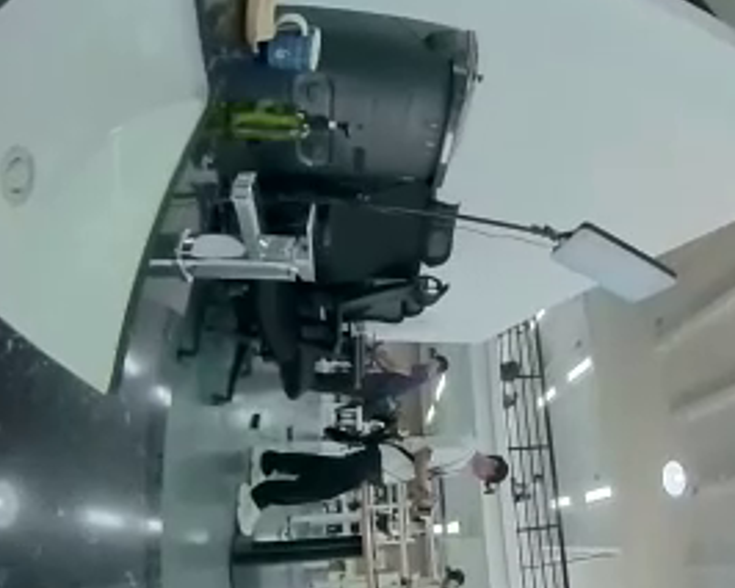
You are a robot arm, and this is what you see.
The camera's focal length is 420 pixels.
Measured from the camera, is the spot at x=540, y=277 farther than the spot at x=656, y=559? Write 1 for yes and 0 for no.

0

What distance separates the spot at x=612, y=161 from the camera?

The spot at x=612, y=161 sits about 1.60 m away.

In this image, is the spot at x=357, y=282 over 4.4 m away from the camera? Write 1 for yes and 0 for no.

0

